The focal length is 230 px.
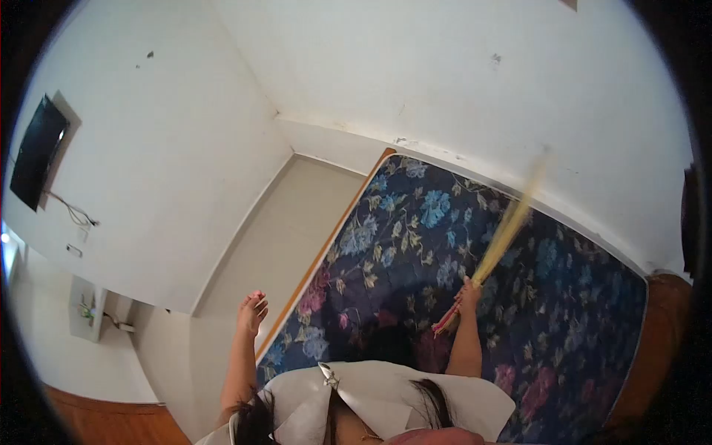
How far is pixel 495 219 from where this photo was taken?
862 mm

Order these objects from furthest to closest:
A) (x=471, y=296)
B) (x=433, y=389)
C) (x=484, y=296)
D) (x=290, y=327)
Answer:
(x=290, y=327), (x=484, y=296), (x=471, y=296), (x=433, y=389)

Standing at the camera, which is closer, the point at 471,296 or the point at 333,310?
the point at 471,296

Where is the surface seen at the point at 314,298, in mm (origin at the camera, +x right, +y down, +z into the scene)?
(-164, 331, 928)

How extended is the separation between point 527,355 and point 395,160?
1.129 metres

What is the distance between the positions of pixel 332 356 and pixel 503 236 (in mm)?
784

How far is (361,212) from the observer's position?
1.039 metres

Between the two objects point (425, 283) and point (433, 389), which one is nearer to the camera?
point (433, 389)

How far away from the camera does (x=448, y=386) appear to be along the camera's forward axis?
0.223 m

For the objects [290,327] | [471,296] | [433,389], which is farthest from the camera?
[290,327]

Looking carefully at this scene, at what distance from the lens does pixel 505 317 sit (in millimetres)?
712

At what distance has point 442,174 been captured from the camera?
104.3 cm

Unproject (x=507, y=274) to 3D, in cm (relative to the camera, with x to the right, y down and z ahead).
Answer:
(64.8, 22.2, 77.2)

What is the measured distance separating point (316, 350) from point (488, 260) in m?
0.745

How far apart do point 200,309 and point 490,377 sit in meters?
2.274

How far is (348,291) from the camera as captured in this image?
91.8 centimetres

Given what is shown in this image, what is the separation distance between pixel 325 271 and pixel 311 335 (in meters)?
0.292

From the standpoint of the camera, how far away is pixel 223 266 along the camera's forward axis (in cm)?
184.9

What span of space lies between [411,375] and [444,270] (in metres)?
0.649

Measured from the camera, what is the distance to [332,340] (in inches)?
33.43

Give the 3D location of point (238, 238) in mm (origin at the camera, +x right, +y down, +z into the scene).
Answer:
(-1044, 163, 1911)

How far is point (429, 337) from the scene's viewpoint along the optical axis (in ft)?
2.544

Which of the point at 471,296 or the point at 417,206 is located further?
the point at 417,206
